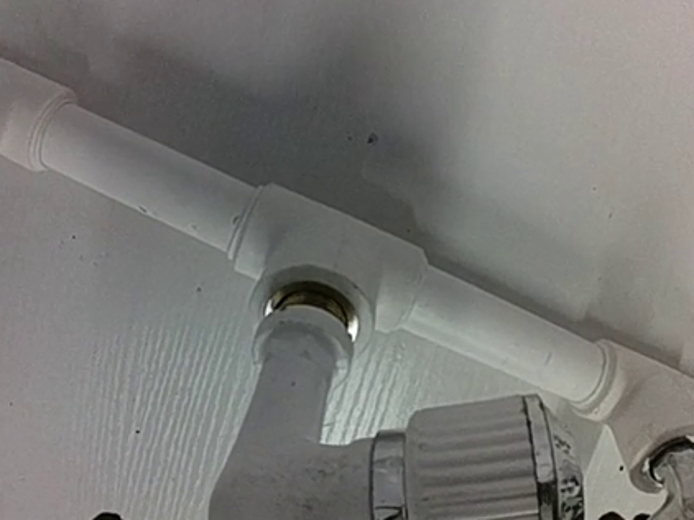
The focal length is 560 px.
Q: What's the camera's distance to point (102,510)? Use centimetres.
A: approximately 22.0 centimetres
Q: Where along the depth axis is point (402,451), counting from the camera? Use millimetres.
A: approximately 96 millimetres
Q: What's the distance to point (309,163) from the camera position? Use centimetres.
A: approximately 21.4 centimetres
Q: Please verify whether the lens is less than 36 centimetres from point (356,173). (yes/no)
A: yes
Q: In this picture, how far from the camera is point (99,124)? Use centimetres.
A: approximately 18.3 centimetres
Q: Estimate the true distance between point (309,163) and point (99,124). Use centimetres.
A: approximately 8.1 centimetres
